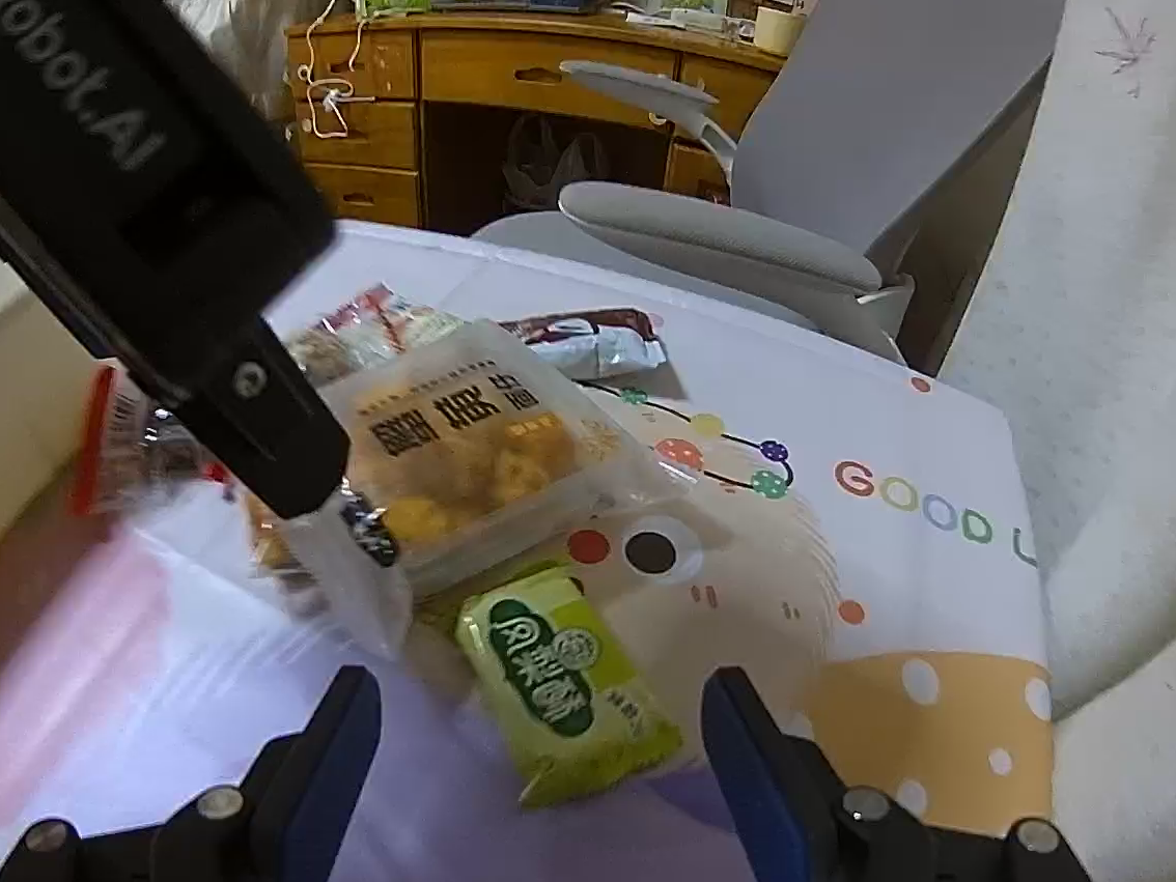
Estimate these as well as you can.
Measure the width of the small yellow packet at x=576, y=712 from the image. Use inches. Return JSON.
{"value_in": 1.6}
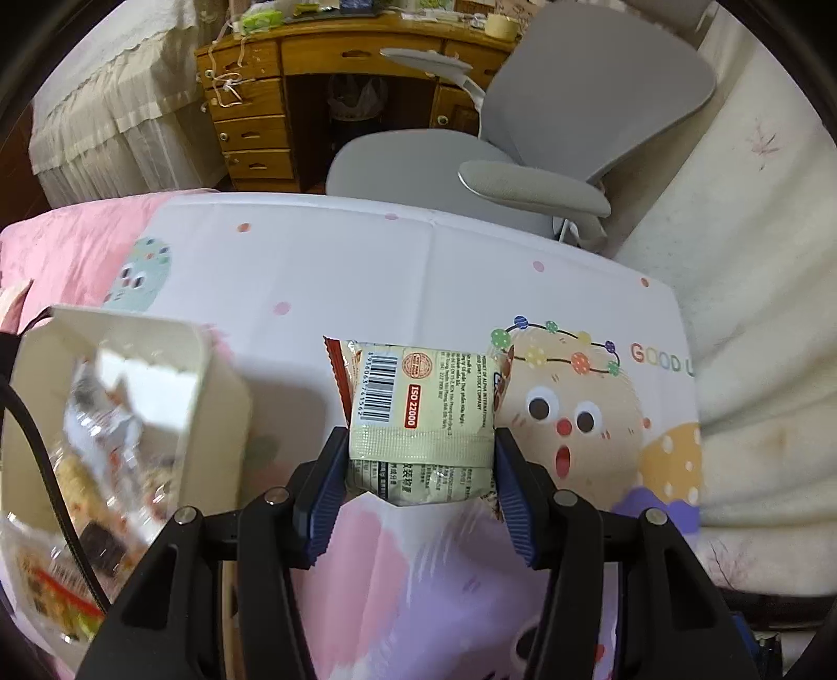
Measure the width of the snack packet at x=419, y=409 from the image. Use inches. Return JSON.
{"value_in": 2.1}
